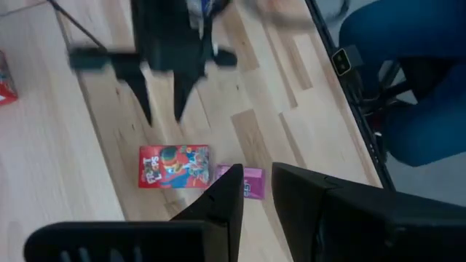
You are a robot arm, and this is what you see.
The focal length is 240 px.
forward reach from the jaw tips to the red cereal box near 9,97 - 190mm
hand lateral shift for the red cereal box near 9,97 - 291mm to the left
